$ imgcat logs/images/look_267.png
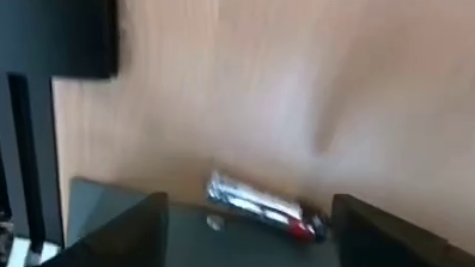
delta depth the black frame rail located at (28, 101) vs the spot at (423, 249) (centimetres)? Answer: 3.6 cm.
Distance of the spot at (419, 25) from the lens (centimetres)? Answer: 9.6 cm.
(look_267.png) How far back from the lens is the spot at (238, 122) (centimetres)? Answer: 11.1 cm.
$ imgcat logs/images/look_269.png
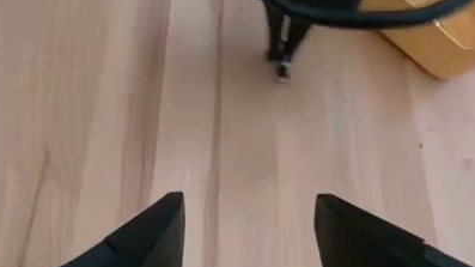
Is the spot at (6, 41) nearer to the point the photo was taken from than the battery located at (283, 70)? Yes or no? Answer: Yes.
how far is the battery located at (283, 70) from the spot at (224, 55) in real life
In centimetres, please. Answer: 4.9 cm.
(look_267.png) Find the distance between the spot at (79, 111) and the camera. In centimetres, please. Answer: 11.1 cm.
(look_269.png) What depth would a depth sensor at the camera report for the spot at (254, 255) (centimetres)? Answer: 25.7 cm.
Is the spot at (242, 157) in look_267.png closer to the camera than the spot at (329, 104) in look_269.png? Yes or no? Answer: Yes.
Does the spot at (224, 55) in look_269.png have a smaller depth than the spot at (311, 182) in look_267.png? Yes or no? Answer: No.
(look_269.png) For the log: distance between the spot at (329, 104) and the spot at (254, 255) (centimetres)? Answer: 14.3 cm.
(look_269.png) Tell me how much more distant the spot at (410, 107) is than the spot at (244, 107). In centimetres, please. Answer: 6.2 cm.
